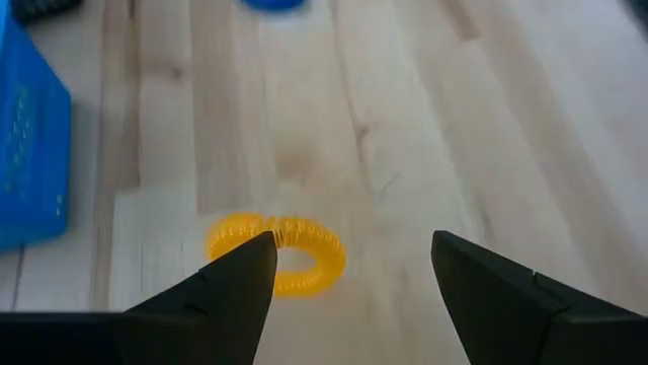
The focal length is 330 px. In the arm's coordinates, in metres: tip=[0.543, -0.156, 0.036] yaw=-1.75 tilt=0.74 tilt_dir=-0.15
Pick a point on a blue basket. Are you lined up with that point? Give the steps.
Blue basket: pixel (34, 95)
Where the gripper would land if lowered vertically: (352, 265)
Gap right in the image ≈ -0.150 m
Gap up in the image ≈ 0.075 m
Image right, in the arm's axes = (cos(yaw), sin(yaw)) = (cos(-1.75), sin(-1.75)) = (-0.178, -0.984)
Image up, in the arm's axes = (-sin(yaw), cos(yaw)) = (0.984, -0.178)
Move = gap right * image right + gap up * image up = -0.150 * (-0.178, -0.984) + 0.075 * (0.984, -0.178) = (0.100, 0.134) m
Goal = tip + move = (0.543, -0.156) + (0.100, 0.134) = (0.643, -0.022) m
Length of the move = sqrt(0.100^2 + 0.134^2) = 0.167 m
Lined up (within 0.02 m)? 0.167 >= 0.02, so no
